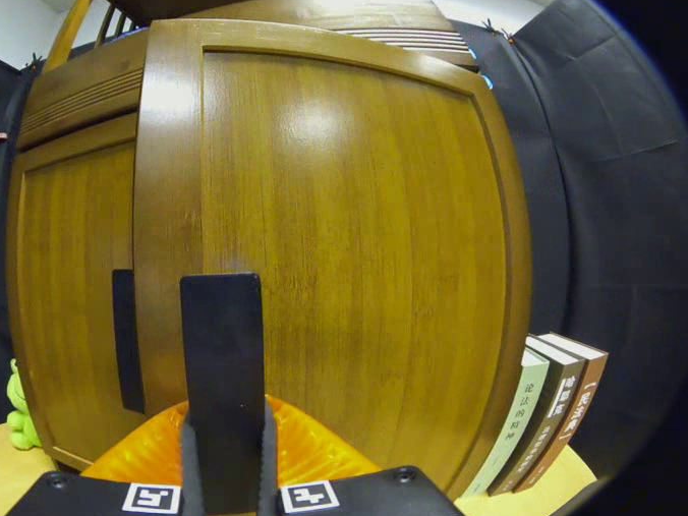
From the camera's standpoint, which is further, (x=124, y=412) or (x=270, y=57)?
(x=124, y=412)

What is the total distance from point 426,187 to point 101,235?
0.942 feet

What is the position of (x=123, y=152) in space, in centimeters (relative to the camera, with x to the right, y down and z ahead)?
(-20.4, -12.0, 24.6)

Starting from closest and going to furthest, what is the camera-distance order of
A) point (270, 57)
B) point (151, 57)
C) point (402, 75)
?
1. point (151, 57)
2. point (270, 57)
3. point (402, 75)

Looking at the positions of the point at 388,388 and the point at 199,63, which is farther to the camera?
the point at 388,388

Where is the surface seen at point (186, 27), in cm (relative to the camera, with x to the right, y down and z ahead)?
(-8.6, -17.8, 14.9)

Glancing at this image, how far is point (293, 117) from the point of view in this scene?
0.590 ft

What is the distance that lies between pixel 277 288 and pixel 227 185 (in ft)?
0.226

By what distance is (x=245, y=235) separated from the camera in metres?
0.166

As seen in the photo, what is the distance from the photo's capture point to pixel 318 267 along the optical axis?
0.183 metres

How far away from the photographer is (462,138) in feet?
0.754

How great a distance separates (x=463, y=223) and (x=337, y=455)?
0.614 ft

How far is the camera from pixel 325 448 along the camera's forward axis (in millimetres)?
97

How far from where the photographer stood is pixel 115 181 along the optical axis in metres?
0.244

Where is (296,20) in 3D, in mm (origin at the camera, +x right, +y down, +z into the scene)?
(-20, -276, 255)

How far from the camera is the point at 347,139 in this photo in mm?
193

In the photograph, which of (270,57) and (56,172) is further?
(56,172)

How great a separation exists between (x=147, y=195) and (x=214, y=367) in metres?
0.108

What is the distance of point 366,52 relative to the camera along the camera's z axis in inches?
7.79

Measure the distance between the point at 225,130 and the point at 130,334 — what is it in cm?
18.4

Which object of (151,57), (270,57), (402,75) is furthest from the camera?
(402,75)

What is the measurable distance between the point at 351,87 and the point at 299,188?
9.3 centimetres

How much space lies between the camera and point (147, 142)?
142mm
